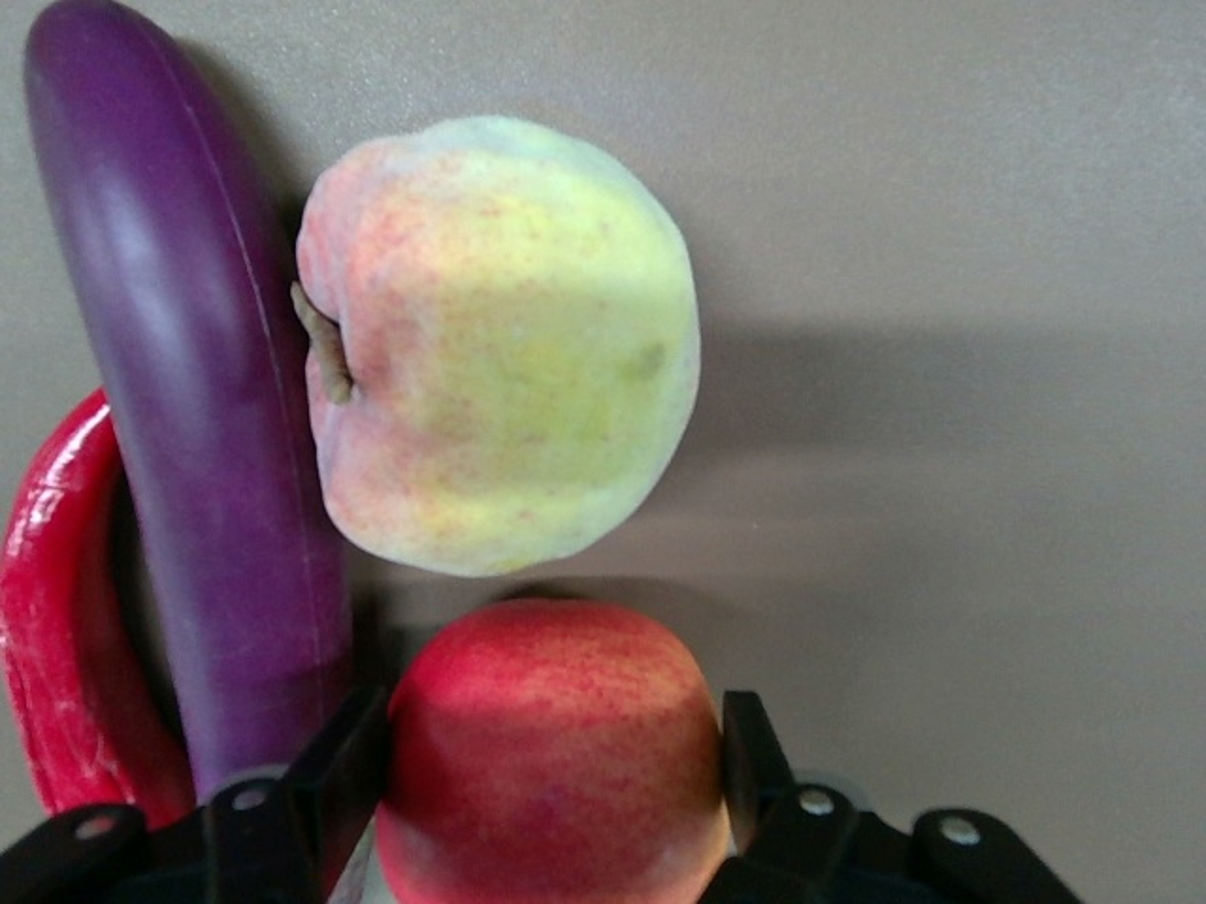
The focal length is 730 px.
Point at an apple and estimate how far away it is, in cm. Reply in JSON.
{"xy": [496, 292], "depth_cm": 10.0}
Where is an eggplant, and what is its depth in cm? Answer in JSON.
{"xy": [178, 253], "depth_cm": 13.1}
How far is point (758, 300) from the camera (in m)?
0.170
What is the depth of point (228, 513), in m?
0.142
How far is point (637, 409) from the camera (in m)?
0.113
